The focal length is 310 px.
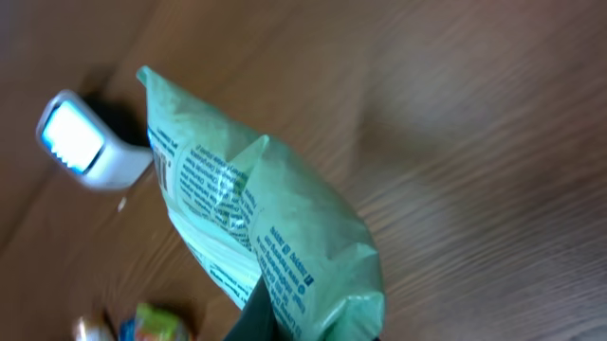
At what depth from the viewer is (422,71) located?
10.46 inches

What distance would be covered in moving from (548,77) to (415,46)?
10.0 cm

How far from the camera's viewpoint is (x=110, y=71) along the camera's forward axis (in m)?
0.47

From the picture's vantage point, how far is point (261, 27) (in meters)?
0.34

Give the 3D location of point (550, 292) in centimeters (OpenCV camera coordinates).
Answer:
(19.5, 9.6, 23.7)

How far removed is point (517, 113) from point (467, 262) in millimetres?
130

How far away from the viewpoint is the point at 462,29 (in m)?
0.25

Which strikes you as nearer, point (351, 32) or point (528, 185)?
point (528, 185)

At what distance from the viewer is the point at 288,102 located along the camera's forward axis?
33.1cm

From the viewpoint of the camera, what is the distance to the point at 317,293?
6.5 centimetres

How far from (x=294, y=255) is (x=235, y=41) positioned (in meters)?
0.34

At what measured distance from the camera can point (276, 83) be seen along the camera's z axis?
33.6 cm

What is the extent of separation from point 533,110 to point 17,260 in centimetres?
100.0

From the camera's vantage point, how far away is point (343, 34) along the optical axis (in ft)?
0.97

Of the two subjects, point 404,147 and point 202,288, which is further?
point 202,288

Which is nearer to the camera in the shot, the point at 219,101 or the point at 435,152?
the point at 435,152

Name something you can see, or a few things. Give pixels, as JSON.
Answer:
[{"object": "packet", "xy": [266, 219]}]

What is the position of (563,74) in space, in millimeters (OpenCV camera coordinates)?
(191, -69, 221)
